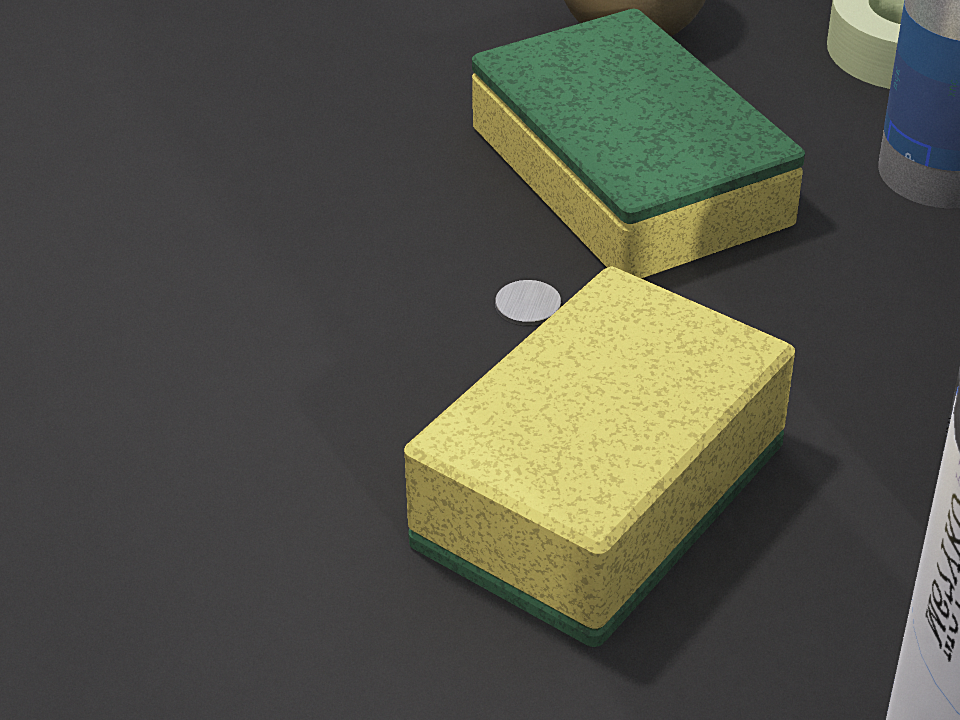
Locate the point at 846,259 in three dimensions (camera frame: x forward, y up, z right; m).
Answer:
(0.583, 0.032, 0.116)

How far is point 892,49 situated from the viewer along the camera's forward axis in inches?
25.49

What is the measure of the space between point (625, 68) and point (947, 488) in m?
0.330

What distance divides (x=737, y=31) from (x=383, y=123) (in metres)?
0.143

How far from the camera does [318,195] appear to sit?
612 mm

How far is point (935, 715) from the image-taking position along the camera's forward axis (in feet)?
1.069

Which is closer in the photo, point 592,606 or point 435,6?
point 592,606

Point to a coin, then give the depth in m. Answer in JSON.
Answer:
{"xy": [527, 302], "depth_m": 0.565}

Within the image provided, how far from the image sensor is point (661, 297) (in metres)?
0.510

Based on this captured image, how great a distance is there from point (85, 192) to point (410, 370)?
144 millimetres

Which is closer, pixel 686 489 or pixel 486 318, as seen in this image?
pixel 686 489

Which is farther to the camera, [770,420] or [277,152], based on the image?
[277,152]

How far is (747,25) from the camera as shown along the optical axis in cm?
69.2

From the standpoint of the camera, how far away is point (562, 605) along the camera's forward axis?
1.509 feet

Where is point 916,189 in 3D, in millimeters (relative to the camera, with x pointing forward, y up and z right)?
(603, 56, 143)

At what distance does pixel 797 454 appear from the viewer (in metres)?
0.516

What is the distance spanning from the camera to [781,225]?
1.938ft

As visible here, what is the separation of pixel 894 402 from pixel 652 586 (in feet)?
0.343
